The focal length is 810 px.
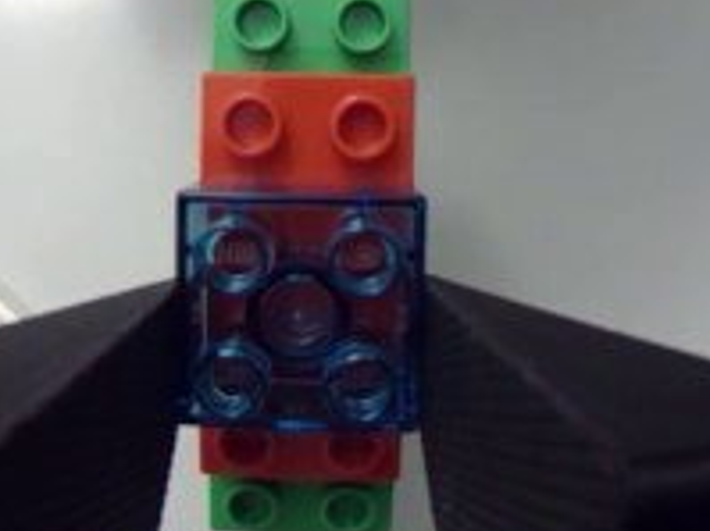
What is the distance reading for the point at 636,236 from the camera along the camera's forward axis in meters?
0.218

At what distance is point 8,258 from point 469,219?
123 mm

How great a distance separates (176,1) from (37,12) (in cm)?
4.1

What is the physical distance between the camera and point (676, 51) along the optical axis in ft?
0.736

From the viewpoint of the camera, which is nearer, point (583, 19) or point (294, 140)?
point (294, 140)

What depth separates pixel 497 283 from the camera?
8.41 inches

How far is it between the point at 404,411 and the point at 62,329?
0.045 meters

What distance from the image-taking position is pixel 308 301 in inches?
3.97

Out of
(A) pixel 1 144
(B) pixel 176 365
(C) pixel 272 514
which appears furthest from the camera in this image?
(A) pixel 1 144

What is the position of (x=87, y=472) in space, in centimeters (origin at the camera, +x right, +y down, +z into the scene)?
(-2.1, 1.8, 6.2)

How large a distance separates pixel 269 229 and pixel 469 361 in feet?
0.123

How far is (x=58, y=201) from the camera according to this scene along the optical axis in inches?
8.07

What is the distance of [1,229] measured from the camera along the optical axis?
20.3 centimetres

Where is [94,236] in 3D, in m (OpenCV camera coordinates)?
(-0.068, -0.006, 0.205)

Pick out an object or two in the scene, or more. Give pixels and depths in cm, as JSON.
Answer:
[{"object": "long green brick", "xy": [312, 30], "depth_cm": 12.1}]

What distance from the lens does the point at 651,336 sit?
0.708 ft

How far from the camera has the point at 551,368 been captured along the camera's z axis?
0.063 metres

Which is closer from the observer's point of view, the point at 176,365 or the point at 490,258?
the point at 176,365
